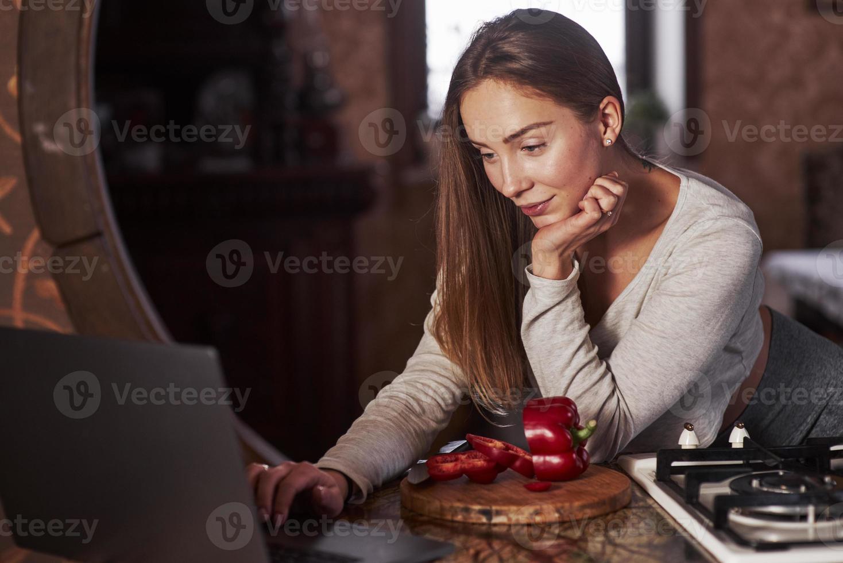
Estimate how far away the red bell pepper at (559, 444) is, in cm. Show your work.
Edge pixels: (558, 396), (558, 482)
Physical size ~ 9.0 cm
Size in the image = 482 - 396 = 86 px
Focal length ~ 2620 px
Distance = focal length * physical size / size in the image = 2620 * 9.0 / 86 = 274.2 cm
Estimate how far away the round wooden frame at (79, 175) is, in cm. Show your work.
Edge pixels: (43, 0), (114, 336)
Physical size ~ 37.5 cm
Size in the image = sqrt((114 - 43)**2 + (336 - 0)**2) = 343 px
Distance = focal length * physical size / size in the image = 2620 * 37.5 / 343 = 286.4 cm
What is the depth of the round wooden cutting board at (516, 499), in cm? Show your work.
Edge pixels: (402, 506), (631, 490)
Physical size ~ 23.5 cm
Size in the image = sqrt((631 - 402)**2 + (506 - 490)**2) = 230 px
Distance = focal length * physical size / size in the image = 2620 * 23.5 / 230 = 267.7 cm
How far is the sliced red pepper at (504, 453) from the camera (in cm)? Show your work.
Edge pixels: (466, 437), (533, 467)
Physical size ~ 7.7 cm
Size in the image = sqrt((533 - 466)**2 + (467 - 437)**2) = 73 px
Distance = focal length * physical size / size in the image = 2620 * 7.7 / 73 = 276.4 cm
